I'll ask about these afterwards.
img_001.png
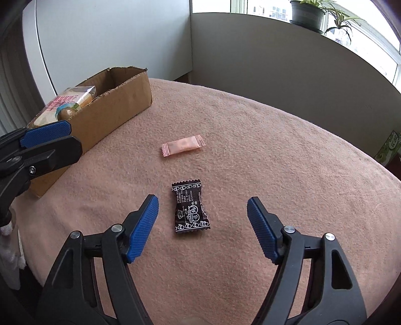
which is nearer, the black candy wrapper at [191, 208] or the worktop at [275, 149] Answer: black candy wrapper
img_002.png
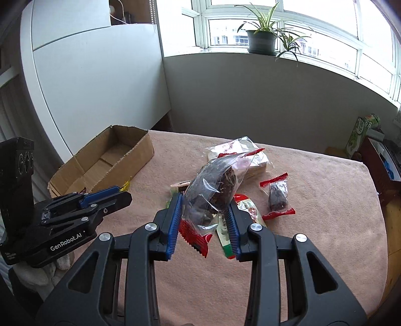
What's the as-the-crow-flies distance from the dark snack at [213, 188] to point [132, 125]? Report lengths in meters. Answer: 0.610
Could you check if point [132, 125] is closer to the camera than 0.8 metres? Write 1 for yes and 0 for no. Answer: 1
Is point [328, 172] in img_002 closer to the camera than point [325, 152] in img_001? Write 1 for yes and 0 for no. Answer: 0
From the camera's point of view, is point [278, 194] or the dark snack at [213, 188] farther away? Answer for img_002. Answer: point [278, 194]
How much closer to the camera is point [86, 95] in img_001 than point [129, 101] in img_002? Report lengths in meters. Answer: 0.366
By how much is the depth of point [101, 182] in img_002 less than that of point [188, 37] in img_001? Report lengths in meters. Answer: 0.322
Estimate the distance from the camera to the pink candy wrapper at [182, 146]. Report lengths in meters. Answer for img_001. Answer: 0.174
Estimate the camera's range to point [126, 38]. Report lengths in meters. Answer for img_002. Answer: 0.418
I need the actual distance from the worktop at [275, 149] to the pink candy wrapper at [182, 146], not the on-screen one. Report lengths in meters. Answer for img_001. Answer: 0.112
